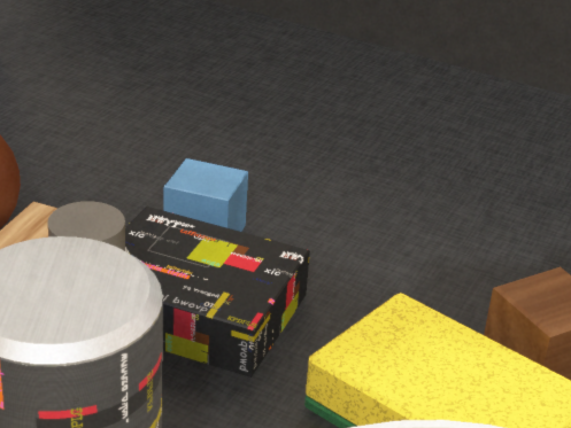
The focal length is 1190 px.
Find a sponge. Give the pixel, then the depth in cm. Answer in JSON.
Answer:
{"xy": [440, 378], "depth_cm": 49.6}

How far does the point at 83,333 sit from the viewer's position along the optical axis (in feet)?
1.17

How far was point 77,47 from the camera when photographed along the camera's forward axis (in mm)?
812

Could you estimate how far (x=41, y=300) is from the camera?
0.37 metres

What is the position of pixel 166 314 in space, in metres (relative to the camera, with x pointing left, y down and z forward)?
(0.053, 0.045, 0.532)

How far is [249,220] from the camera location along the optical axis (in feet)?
2.11

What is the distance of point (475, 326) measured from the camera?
575 millimetres

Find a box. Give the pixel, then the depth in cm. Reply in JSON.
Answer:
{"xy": [218, 287], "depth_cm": 54.2}

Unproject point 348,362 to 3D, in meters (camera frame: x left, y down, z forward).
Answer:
(-0.027, 0.063, 0.501)

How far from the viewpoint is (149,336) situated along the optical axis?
14.60 inches

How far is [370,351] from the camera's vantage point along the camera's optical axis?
0.51 meters

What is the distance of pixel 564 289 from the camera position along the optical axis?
1.761 feet
